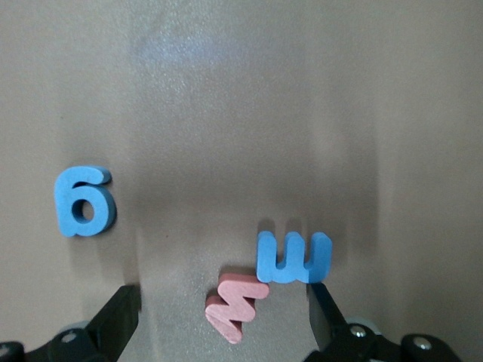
[request] How far is the blue letter at (74, 188) from the tool's pointing line, up or down, in the wrist camera image in m?
[reply] up by 0.060 metres
[request] How much lateral travel brings the tool tip in line with the blue letter at (74, 188) in m?
[reply] left by 0.066 metres
